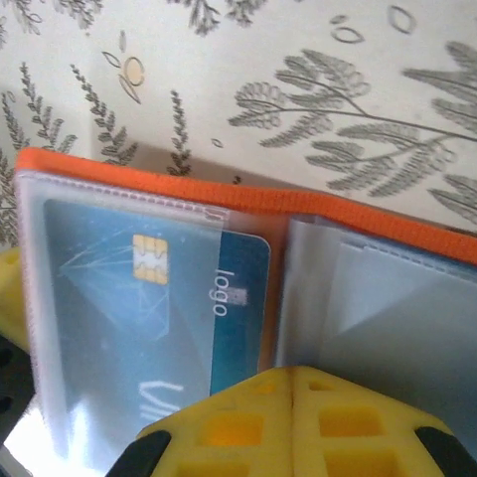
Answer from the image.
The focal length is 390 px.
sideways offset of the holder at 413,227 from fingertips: right 1 in
